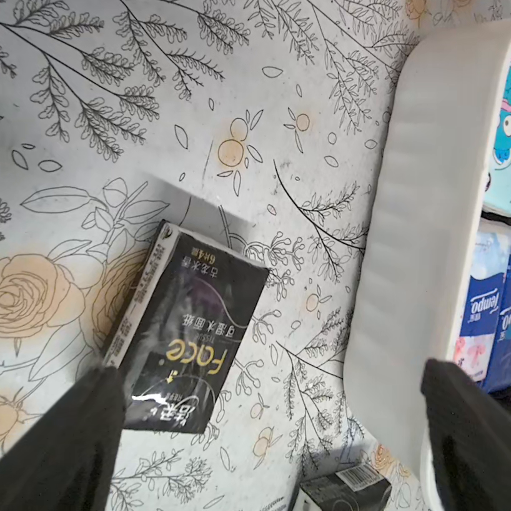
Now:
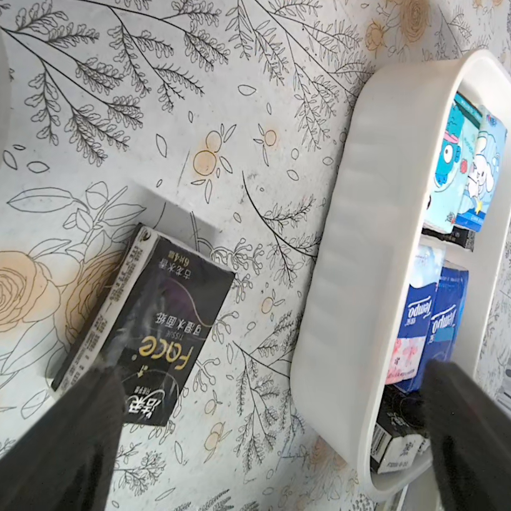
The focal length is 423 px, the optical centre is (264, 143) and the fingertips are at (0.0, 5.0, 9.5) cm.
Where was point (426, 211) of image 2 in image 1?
[486, 192]
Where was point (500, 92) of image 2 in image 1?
out of view
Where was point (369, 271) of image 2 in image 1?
[422, 262]
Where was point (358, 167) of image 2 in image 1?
[405, 149]
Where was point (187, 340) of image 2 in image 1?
[219, 343]
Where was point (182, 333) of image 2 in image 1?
[212, 336]
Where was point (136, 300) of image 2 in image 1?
[160, 301]
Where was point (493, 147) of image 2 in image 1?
out of view
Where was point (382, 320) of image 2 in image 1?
[439, 316]
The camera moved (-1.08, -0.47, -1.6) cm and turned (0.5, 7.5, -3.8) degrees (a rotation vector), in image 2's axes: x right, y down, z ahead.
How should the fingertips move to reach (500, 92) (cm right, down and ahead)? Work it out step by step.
In image 1: out of view, so can't triangulate
Depth ≈ 28.0 cm
Right of the camera ≈ 15.6 cm
Down from the camera ≈ -3.2 cm
From the fingertips = (right, down, depth) - fingertips = (15.6, -3.2, 28.0) - (0.0, 5.0, 9.5) = (15.6, -8.2, 18.5) cm
If I closed now, would that point be between the fingertips? no
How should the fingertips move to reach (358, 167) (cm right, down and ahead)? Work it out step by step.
In image 1: (405, 149)
Lens distortion: small
Corrected for the turn = (405, 149) rotated by (-0.5, -7.5, 3.8) degrees = (345, 160)
Disparity in x = 345 - 358 = -13 px
Pixels from centre = 345 - 264 = 81 px
Depth = (focal length * move right - pixels from centre * move ahead) / disparity = (423 * (-1.08) - 81 * (-1.6)) / (-13) = (-456.84 - (-129.6)) / (-13) = -327.24 / (-13) = 25.2 cm
Right of the camera = (x - centre x) * depth / focal length = (358 - 264) * 25.2 / 423 = 5.6 cm
Down from the camera = (y - centre y) * depth / focal length = (167 - 143) * 25.2 / 423 = 1.4 cm
From the fingertips = (right, down, depth) - fingertips = (5.6, 1.4, 25.2) - (0.0, 5.0, 9.5) = (5.6, -3.6, 15.7) cm
If I closed now, would that point be between the fingertips? no
